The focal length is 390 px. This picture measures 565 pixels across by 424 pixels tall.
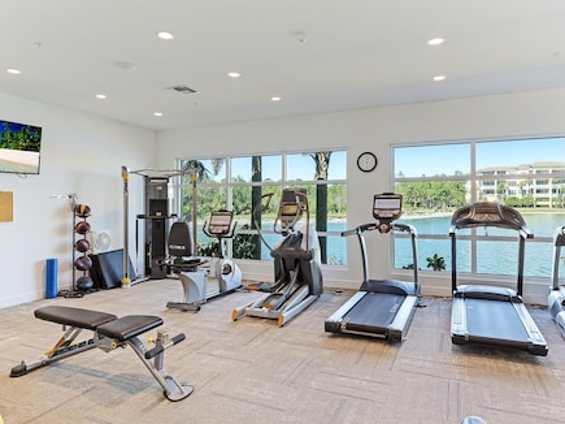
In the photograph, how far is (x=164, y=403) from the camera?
287cm

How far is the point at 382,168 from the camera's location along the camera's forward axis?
6469 mm

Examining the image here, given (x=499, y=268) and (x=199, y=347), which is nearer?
(x=199, y=347)

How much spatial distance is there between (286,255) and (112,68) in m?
3.24

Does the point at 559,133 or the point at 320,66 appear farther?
the point at 559,133

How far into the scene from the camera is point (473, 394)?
2.96 m

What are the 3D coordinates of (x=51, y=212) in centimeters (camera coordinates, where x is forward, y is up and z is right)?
(625, -1, -371)

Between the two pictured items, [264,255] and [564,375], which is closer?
[564,375]

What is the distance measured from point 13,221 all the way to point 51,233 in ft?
2.02

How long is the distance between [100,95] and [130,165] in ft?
7.50

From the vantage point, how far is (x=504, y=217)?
4.95 meters

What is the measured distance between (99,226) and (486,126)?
676cm

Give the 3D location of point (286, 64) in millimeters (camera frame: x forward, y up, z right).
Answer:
(4421, 1699, 45)

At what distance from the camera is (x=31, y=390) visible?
10.1 ft

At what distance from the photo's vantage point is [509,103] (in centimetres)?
566

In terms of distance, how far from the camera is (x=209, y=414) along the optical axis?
273cm

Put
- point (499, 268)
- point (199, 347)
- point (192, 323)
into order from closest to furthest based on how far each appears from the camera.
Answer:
point (199, 347), point (192, 323), point (499, 268)

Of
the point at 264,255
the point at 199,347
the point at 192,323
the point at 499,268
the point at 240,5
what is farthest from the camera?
the point at 264,255

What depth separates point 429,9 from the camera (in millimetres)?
3173

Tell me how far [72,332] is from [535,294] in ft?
19.5

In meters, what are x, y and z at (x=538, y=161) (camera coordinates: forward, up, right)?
(5.70, 0.75, 3.80)

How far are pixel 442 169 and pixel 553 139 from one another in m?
1.56

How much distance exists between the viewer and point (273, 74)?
15.7 ft
